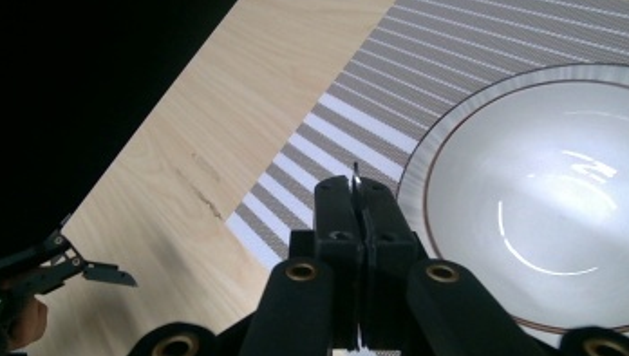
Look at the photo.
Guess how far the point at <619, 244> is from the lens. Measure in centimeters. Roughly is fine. 20 centimeters
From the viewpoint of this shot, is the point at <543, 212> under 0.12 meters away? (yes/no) No
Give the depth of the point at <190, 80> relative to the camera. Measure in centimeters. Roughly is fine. 47 centimeters
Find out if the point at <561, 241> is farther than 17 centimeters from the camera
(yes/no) Yes
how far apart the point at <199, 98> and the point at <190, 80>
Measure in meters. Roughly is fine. 0.04 meters
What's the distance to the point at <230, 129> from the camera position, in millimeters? 402 millimeters
